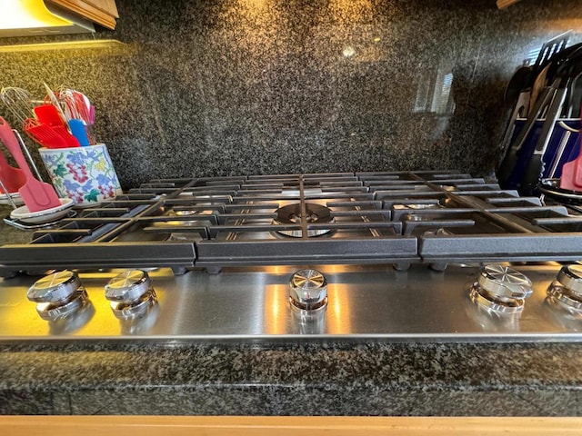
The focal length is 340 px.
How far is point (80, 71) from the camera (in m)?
0.763
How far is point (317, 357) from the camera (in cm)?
35.9
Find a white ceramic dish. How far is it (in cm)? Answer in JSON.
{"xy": [44, 213], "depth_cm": 64.7}
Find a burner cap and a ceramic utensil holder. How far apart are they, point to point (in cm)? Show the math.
Burner cap: pixel (298, 217), depth ≈ 55.7 cm
Ceramic utensil holder: pixel (82, 173), depth ≈ 71.4 cm
Offset across the image ≈ 46.6 cm
Depth offset = 71.4 - 55.7 = 15.7 cm
Distance = sqrt(offset across the image^2 + depth offset^2) = sqrt(46.6^2 + 15.7^2) = 49.2 cm
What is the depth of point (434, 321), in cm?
38.4
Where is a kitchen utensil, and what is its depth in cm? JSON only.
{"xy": [542, 144], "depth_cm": 65.3}
